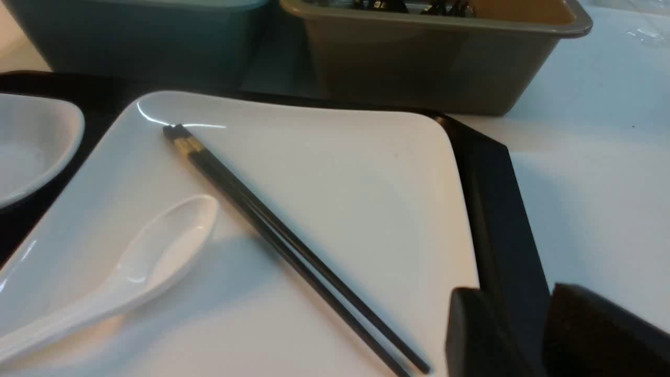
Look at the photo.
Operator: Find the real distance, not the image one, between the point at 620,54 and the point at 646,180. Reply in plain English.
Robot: Best guess: 23 cm.
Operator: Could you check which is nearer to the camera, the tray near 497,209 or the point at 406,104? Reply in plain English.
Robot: I'd say the tray near 497,209.
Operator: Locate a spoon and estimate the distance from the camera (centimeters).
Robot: 157,253, 28 cm
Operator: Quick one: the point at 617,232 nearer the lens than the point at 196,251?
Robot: no
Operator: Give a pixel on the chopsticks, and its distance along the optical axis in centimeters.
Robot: 297,245, 30 cm
